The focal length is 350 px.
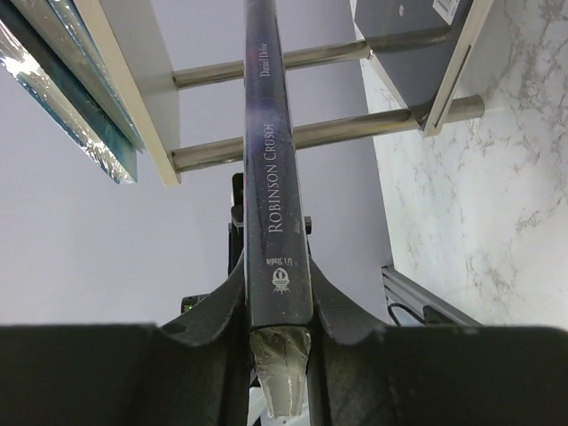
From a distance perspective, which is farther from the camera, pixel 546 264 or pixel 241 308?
pixel 546 264

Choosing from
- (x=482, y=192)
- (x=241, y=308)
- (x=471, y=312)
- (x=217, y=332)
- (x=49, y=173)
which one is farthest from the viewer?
(x=49, y=173)

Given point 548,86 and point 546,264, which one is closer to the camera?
point 548,86

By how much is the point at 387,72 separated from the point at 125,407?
0.451 m

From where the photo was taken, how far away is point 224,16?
737 millimetres

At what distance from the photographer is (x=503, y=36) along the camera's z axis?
32.3 cm

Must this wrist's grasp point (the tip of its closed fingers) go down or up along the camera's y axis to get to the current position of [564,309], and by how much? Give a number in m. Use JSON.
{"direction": "down", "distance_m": 0.068}

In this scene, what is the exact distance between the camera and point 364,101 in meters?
0.777

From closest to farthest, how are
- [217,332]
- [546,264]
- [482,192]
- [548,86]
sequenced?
[217,332] < [548,86] < [546,264] < [482,192]

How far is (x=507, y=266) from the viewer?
38.5 cm

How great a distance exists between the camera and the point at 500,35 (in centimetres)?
32.6

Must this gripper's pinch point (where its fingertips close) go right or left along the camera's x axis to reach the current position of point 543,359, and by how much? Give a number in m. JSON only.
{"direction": "right", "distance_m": 0.026}

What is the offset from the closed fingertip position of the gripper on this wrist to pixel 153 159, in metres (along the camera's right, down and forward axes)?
(-0.118, -0.071, 0.173)

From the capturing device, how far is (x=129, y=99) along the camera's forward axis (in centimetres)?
27.2

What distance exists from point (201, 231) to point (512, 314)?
0.589 metres

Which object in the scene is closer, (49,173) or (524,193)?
(524,193)

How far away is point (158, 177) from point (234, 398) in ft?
2.369

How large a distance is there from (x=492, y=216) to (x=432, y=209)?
13.4 centimetres

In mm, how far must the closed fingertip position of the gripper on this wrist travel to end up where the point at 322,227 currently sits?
657

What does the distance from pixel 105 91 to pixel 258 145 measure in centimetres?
23.6

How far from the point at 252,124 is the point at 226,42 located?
710 mm

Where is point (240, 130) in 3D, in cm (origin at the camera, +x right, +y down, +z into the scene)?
(-9.3, -18.2, 76.2)

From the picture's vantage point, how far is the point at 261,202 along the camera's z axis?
0.107 m

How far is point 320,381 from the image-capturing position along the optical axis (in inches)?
3.36

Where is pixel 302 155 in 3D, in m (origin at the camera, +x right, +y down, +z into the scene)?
(0.045, -0.130, 0.779)

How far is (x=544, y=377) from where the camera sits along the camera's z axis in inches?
1.22

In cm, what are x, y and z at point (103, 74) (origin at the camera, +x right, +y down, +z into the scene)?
(-13.9, -10.7, 26.6)
